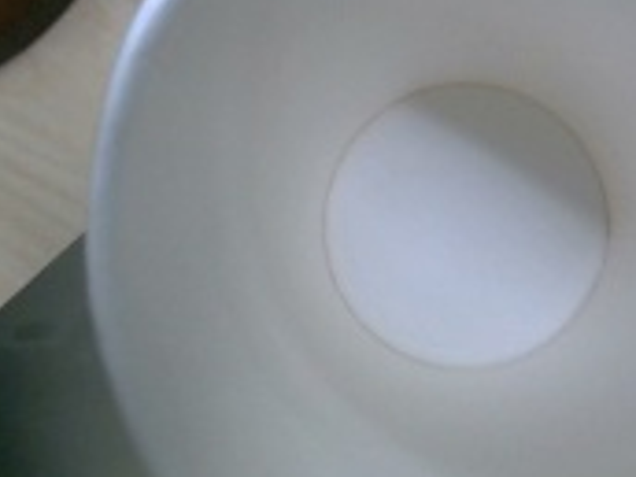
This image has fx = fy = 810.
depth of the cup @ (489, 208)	5.9 in
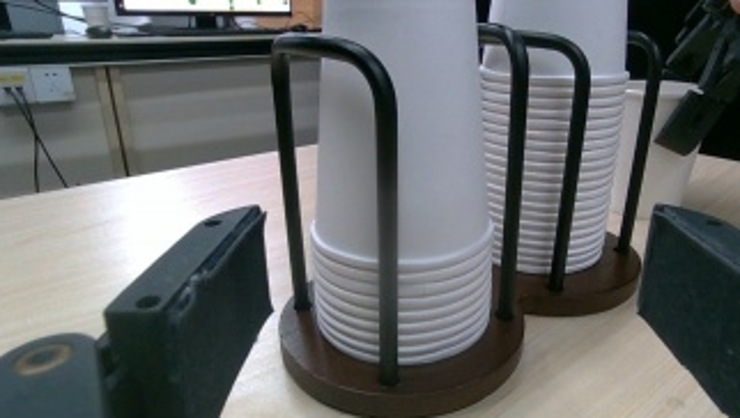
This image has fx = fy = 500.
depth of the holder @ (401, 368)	7.4 in
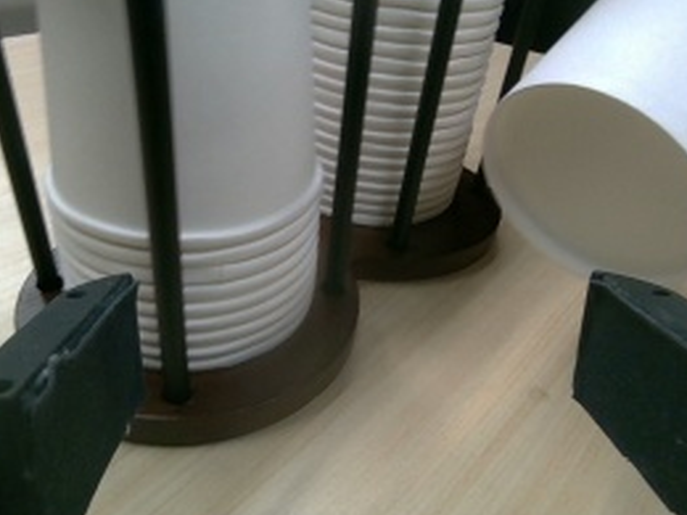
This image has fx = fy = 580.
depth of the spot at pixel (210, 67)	4.5 in
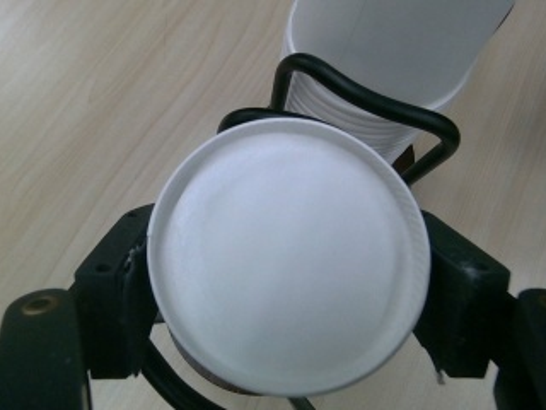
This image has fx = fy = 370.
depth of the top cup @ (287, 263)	3.0 in
